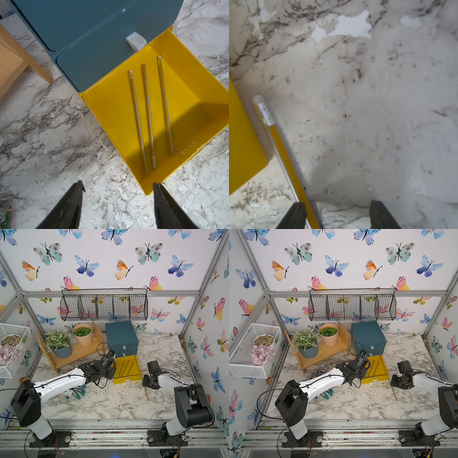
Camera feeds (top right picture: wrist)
Given the wrist camera frame, should the end effector be moved up or down to point directly at the loose pencil at pixel (282, 149)? Tell me briefly.
Answer: Shift up, then it points at the loose pencil at pixel (282, 149).
Would the loose pencil at pixel (282, 149) remain out ahead of the end effector after it moves 10 millimetres forward? (yes/no)
Answer: yes
Exercise: find the lateral displacement from the fingertips to the loose pencil at pixel (282, 149). Tell me briefly.
Answer: It comes to 34 millimetres to the left.
